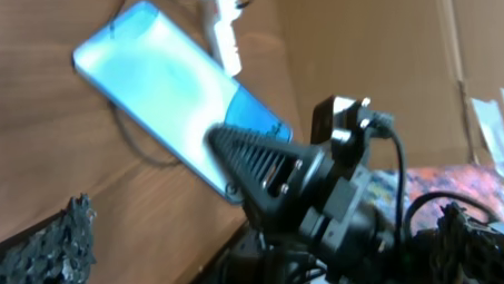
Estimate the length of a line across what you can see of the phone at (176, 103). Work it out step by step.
Real size: about 7.1 cm
Edges: (150, 134), (213, 61)
Size in the image = sqrt((213 - 150)^2 + (134 - 61)^2) = 96 px
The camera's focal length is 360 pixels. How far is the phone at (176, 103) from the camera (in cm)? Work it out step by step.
Depth = focal length * real size / size in the image = 360 * 7.1 / 96 = 26.6 cm
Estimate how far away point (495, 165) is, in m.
0.920
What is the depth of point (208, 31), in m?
0.682
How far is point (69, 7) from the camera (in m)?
0.422
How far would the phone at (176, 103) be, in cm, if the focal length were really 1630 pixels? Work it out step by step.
Depth = focal length * real size / size in the image = 1630 * 7.1 / 96 = 120.6 cm
